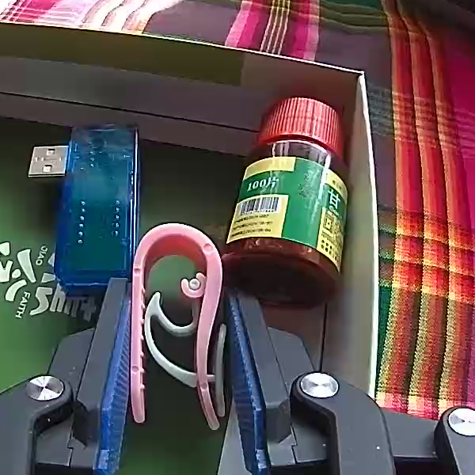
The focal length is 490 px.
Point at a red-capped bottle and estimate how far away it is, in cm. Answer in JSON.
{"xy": [285, 240], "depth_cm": 11.3}
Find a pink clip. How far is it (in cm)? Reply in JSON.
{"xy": [170, 240], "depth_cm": 12.4}
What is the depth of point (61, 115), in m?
0.17
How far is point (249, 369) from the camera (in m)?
0.09
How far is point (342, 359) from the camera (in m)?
0.11
